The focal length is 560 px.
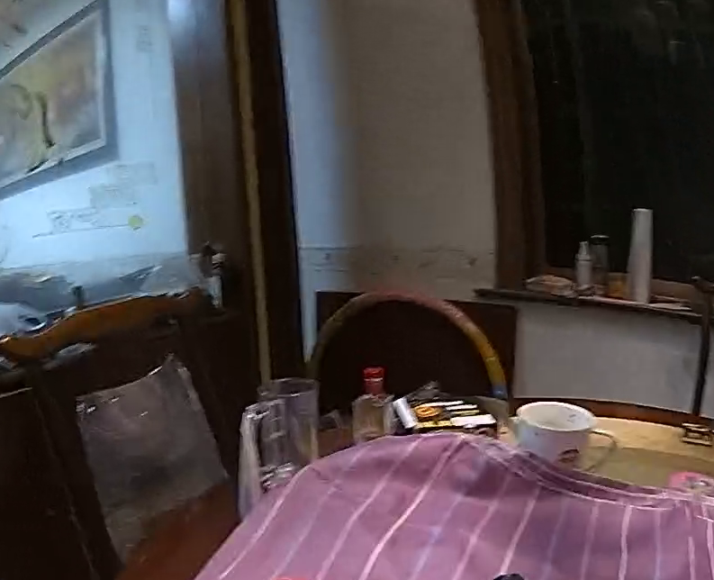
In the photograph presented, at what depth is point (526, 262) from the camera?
71.63 inches

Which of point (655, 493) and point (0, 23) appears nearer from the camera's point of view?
point (655, 493)

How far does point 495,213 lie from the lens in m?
1.826

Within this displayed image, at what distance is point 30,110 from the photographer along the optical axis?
49.06 inches

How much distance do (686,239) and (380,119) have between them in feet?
3.733

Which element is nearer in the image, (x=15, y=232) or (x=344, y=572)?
(x=344, y=572)

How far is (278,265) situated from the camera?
1.985 meters

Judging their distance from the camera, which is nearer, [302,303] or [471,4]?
[471,4]

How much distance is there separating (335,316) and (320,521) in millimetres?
1602

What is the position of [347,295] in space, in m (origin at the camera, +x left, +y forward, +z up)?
(0.035, 2.157, -0.023)

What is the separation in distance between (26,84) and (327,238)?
49.50 inches

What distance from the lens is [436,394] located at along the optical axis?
103.3 centimetres

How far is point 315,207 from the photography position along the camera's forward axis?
217.8 cm

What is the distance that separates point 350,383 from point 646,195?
1316mm

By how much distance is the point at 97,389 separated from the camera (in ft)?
2.650

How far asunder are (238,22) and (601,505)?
1.786 meters

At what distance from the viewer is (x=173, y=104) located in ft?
5.814

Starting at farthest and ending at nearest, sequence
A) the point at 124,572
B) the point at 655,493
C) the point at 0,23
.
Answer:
the point at 0,23 > the point at 655,493 > the point at 124,572

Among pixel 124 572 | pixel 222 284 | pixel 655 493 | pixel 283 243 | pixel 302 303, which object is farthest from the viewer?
pixel 302 303

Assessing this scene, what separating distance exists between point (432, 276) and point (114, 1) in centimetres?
142.7

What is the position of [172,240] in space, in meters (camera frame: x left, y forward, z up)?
(0.585, 1.719, 0.172)

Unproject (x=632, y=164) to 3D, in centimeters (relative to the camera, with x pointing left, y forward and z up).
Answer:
(-91.7, 164.9, 45.3)

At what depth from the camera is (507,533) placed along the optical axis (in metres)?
0.562
